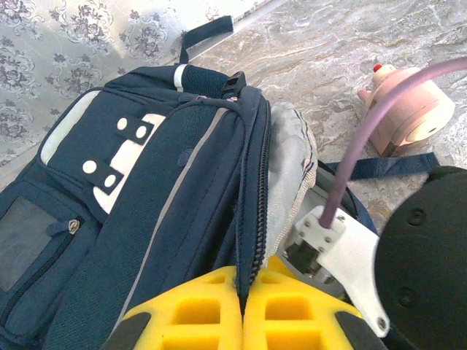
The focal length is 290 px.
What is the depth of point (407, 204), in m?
0.104
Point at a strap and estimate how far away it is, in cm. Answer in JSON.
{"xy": [221, 25], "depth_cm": 46.5}
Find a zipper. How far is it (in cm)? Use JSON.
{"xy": [260, 247], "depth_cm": 7.7}
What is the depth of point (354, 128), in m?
0.366
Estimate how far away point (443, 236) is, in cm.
8.8
